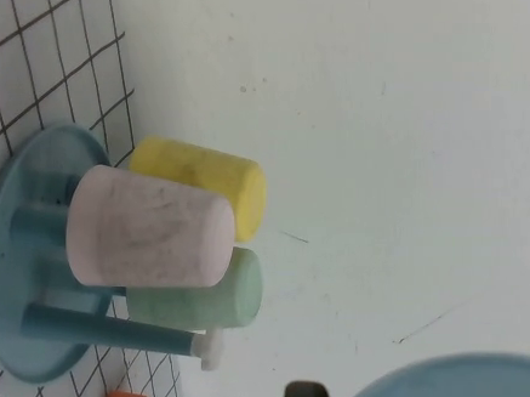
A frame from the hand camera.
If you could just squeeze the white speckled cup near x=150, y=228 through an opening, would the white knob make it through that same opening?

yes

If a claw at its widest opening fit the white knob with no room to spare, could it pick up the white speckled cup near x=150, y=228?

no

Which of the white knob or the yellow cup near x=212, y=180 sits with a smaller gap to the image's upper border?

the yellow cup

